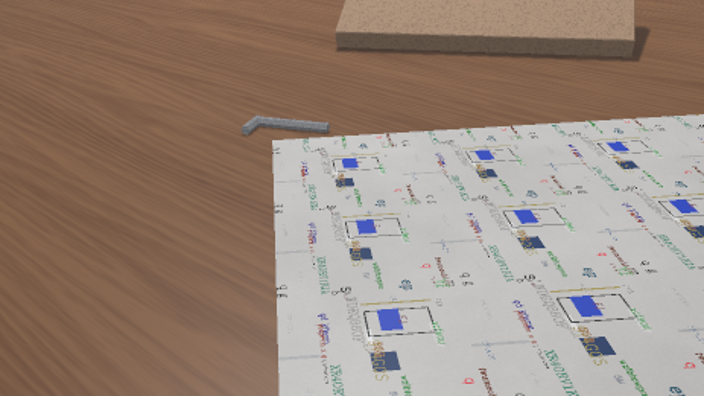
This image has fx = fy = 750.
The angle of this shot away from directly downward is 64°.
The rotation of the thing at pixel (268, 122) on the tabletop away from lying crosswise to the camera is 19°.
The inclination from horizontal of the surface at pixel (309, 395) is 0°.
